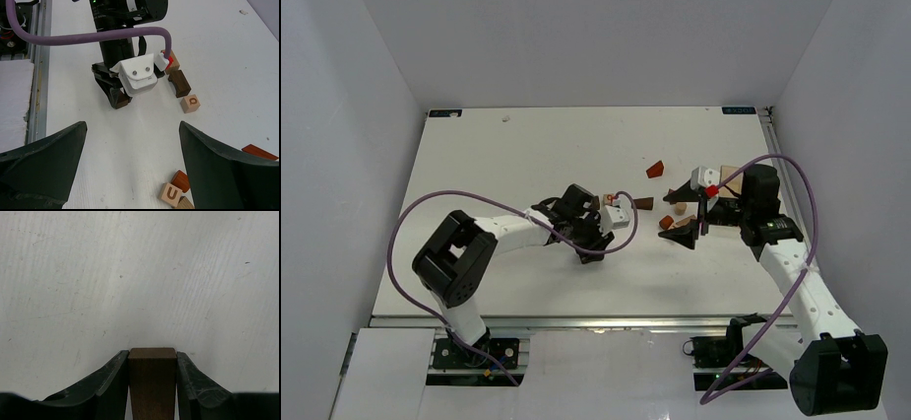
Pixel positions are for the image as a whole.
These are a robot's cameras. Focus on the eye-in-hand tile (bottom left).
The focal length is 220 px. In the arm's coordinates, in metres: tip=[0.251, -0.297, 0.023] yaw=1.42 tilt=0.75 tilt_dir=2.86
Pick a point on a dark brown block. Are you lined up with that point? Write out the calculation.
Dark brown block: pixel (152, 387)
Going straight down, the gripper lands at: (153, 357)
Gap right in the picture ≈ -0.002 m
Gap up in the picture ≈ -0.016 m
Picture right, in the arm's axes = (cos(yaw), sin(yaw)) = (cos(1.42), sin(1.42)) = (0.150, 0.989)
Picture up, in the arm's axes = (-sin(yaw), cos(yaw)) = (-0.989, 0.150)
Move = gap right · picture right + gap up · picture up = -0.002 · (0.150, 0.989) + (-0.016) · (-0.989, 0.150) = (0.016, -0.004) m
Target = tip + move = (0.251, -0.297) + (0.016, -0.004) = (0.267, -0.301) m
Length of the move = √(0.016² + (-0.004)²) = 0.016 m
Lined up (within 0.02 m)? 0.016 < 0.02, so yes
